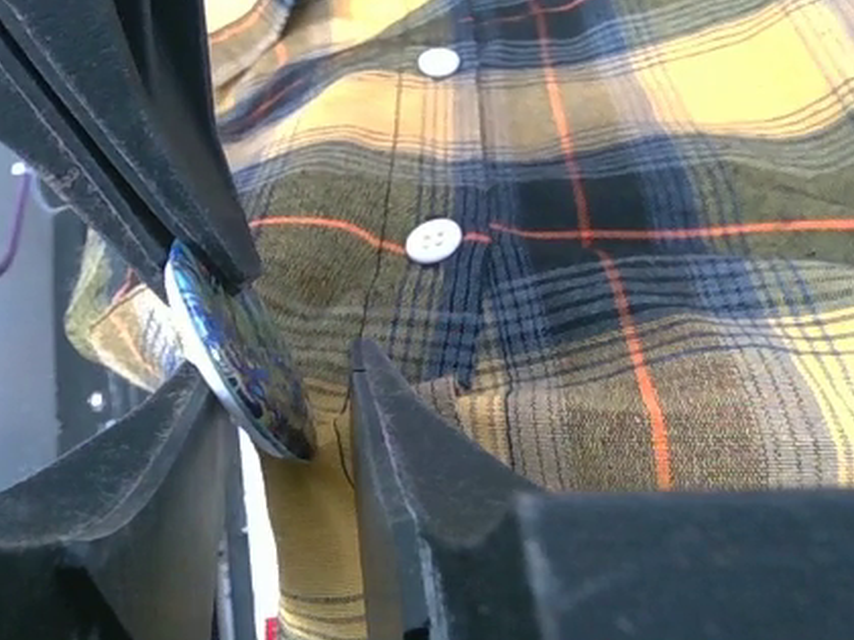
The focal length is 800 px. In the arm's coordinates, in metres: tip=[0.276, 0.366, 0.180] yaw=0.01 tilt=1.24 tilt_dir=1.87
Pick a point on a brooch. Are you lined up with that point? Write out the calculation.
Brooch: pixel (240, 354)
Spot straight below the gripper: (290, 357)
Error right in the image ≈ 0.009 m (measured in the arm's xy plane; from this camera angle, the point appears left of the landing spot)
Error up in the image ≈ -0.002 m
Image right, in the arm's axes = (cos(yaw), sin(yaw)) = (cos(0.01), sin(0.01)) = (1.000, 0.010)
Image up, in the arm's axes = (-sin(yaw), cos(yaw)) = (-0.010, 1.000)
Move = error right × image right + error up × image up = 0.009 × (1.000, 0.010) + (-0.002) × (-0.010, 1.000) = (0.009, -0.002) m
New position = tip + move = (0.276, 0.366) + (0.009, -0.002) = (0.285, 0.364) m
Length of the move = √(0.009² + (-0.002)²) = 0.009 m
Lined up (within 0.02 m)? 0.009 < 0.02, so yes
